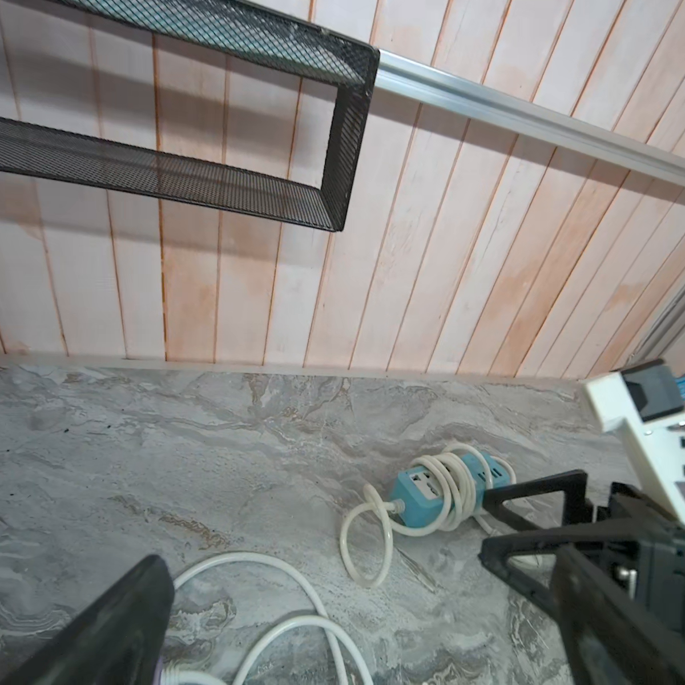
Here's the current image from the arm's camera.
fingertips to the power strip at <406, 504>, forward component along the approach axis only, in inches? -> Roughly 8.7 inches.
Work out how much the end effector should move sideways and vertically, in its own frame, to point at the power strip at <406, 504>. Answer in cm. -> Go 4.7 centimeters to the right and 22.0 centimeters down.
